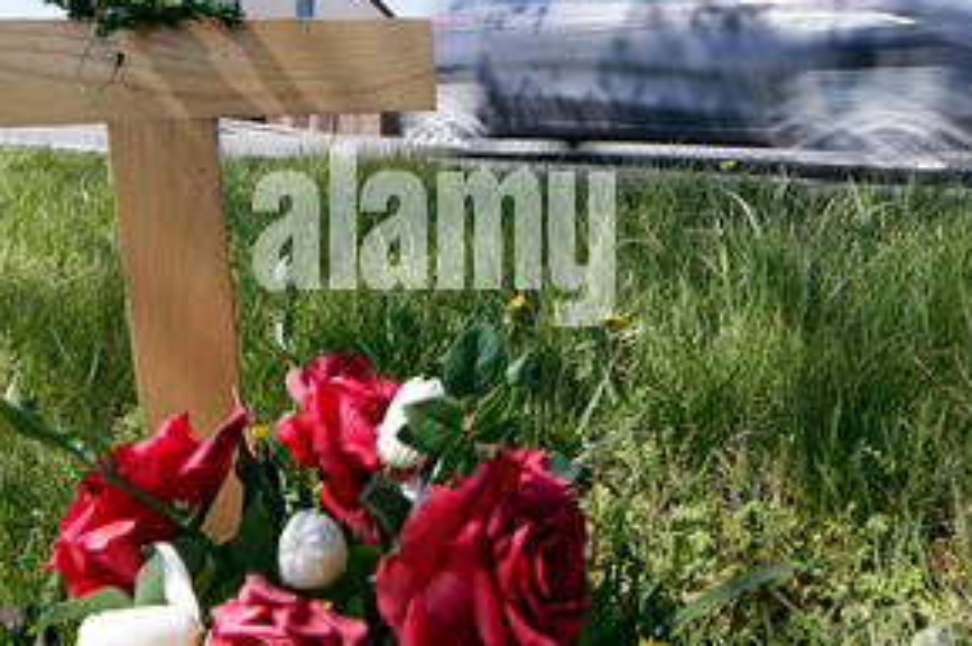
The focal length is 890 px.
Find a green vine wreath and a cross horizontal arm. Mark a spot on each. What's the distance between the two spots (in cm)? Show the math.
Green vine wreath: at (129, 11), depth ≈ 69.4 cm
Cross horizontal arm: at (142, 89), depth ≈ 71.7 cm
Offset in the image plane ≈ 5.5 cm
Depth offset = 71.7 − 69.4 = 2.3 cm
Distance = √(offset in the image plane² + depth offset²) = √(5.5² + 2.3²) = 6.0 cm
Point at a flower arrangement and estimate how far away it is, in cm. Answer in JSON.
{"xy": [334, 553], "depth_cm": 48.4}
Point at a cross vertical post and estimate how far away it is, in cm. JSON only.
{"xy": [136, 95], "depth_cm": 71.7}
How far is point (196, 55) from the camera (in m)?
0.723
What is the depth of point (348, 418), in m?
0.579
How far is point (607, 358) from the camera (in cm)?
92.1
